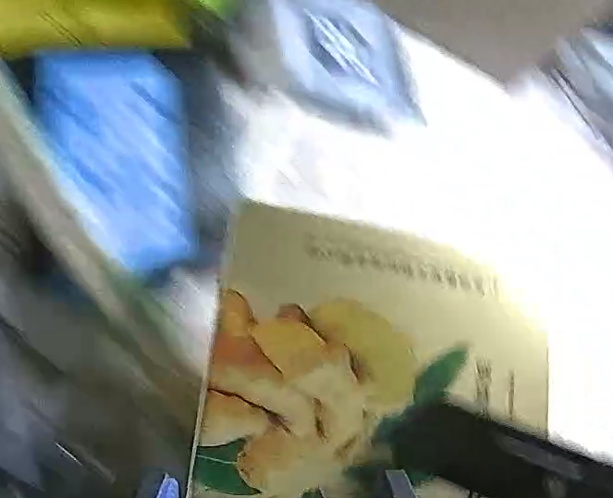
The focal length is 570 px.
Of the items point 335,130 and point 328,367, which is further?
point 335,130

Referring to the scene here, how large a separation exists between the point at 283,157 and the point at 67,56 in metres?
0.078

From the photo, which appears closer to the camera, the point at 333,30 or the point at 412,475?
the point at 412,475

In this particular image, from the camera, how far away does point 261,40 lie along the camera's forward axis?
0.197m

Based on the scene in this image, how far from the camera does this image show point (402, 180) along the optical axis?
8.45 inches

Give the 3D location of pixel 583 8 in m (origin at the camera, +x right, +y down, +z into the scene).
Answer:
(0.160, -0.143, 0.284)

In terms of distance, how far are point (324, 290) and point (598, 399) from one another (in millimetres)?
197

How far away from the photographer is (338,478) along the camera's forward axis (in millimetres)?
112

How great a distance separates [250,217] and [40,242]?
5.5cm

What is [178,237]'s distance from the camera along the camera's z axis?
0.456 feet

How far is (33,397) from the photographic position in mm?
120

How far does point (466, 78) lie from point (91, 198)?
206 millimetres

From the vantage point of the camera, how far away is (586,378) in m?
0.245

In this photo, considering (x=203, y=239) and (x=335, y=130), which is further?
(x=335, y=130)

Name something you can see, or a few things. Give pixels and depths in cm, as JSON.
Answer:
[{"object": "blue packet", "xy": [122, 155], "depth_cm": 13.6}, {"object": "tall gold box", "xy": [363, 377], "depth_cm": 12.0}]

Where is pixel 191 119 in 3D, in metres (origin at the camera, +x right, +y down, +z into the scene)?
(-0.032, -0.037, 0.156)

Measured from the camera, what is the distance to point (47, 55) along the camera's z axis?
13.3 cm

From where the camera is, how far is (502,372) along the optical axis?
0.130 metres
